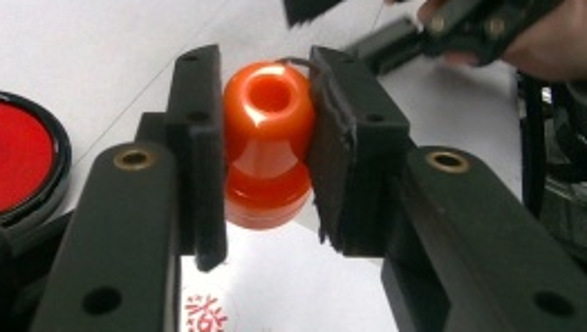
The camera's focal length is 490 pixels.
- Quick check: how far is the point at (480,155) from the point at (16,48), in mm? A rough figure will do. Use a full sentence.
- In the real scene, the point at (480,155) and the point at (16,48) are separated by 255 mm, point to point.
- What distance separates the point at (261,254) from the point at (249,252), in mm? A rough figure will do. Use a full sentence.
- The real-world distance between the point at (261,254) and the point at (249,252) is approximately 5 mm.
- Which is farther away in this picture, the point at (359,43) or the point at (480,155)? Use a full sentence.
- Checking the point at (359,43) against the point at (480,155), the farther from the camera turns out to be the point at (480,155).
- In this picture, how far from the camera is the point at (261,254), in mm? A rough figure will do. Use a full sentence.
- In camera coordinates, the point at (261,254) has a depth of 198 mm.
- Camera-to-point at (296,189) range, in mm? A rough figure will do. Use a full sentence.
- The point at (296,189) lies at roughly 107 mm from the camera.
